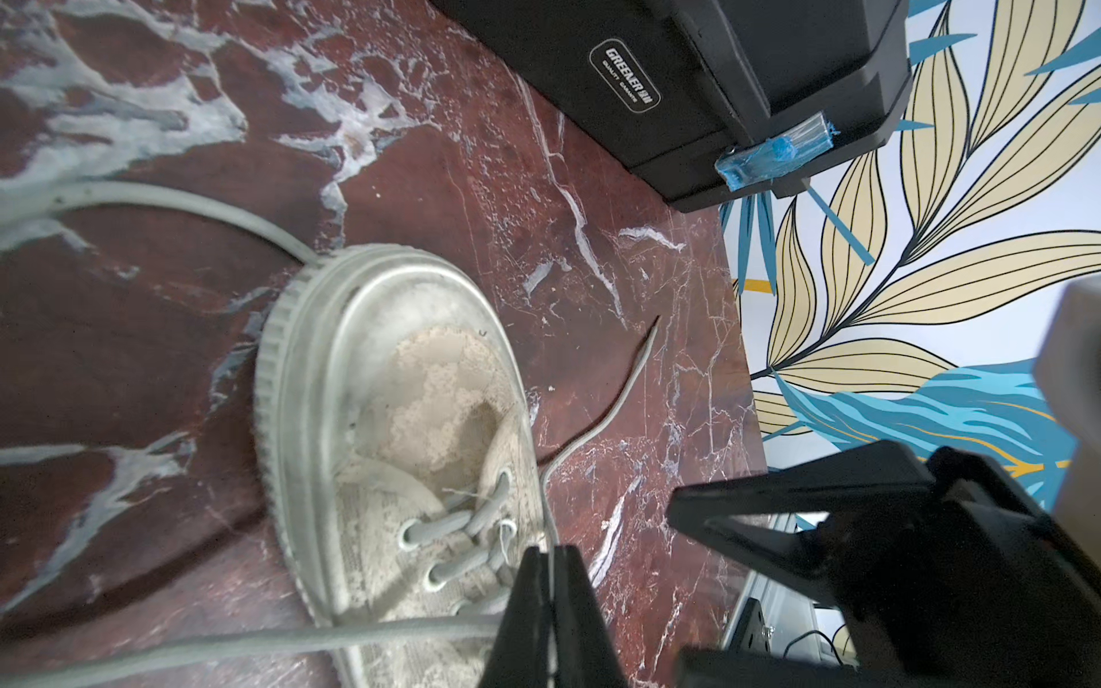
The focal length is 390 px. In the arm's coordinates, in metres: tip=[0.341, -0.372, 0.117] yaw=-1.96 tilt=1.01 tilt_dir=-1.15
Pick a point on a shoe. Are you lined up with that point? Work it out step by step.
Shoe: at (395, 448)
Where the gripper would land if it went straight down: (444, 527)
Offset right in the image: about -0.012 m
Offset up in the image: about 0.023 m
Image right, in the arm's axes = (cos(yaw), sin(yaw)) = (cos(-1.96), sin(-1.96)) = (-0.379, -0.925)
Image up, in the arm's axes = (-sin(yaw), cos(yaw)) = (0.925, -0.379)
Move = offset right * image right + offset up * image up = -0.012 * (-0.379, -0.925) + 0.023 * (0.925, -0.379) = (0.026, 0.002) m
Goal = tip + move = (0.341, -0.372) + (0.026, 0.002) = (0.367, -0.370) m
Length of the move = sqrt(0.026^2 + 0.002^2) = 0.026 m
Lined up (within 0.02 m)? 0.026 >= 0.02, so no
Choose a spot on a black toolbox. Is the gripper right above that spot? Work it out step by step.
Black toolbox: at (682, 79)
Where the gripper would land if it went straight down: (444, 527)
Offset right in the image: about 0.127 m
Offset up in the image: about 0.222 m
Image right, in the arm's axes = (cos(yaw), sin(yaw)) = (cos(-1.96), sin(-1.96)) = (-0.379, -0.925)
Image up, in the arm's axes = (-sin(yaw), cos(yaw)) = (0.925, -0.379)
Move = offset right * image right + offset up * image up = 0.127 * (-0.379, -0.925) + 0.222 * (0.925, -0.379) = (0.157, -0.202) m
Goal = tip + move = (0.341, -0.372) + (0.157, -0.202) = (0.498, -0.574) m
Length of the move = sqrt(0.157^2 + (-0.202)^2) = 0.256 m
Lined up (within 0.02 m)? 0.256 >= 0.02, so no
